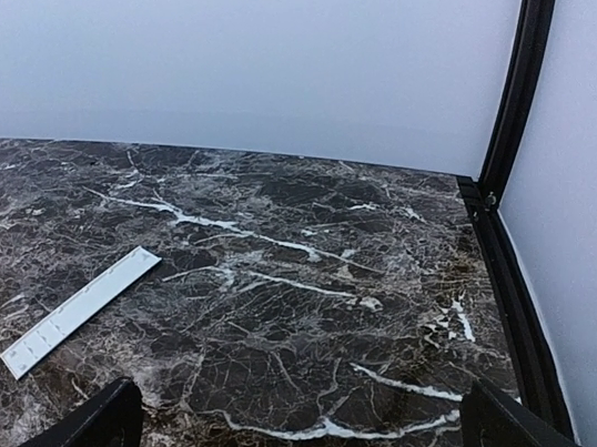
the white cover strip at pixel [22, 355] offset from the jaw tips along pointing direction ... 7.7 centimetres
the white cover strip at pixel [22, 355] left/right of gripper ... Left
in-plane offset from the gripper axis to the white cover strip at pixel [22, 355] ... Left: 19.5 centimetres, then down: 9.0 centimetres
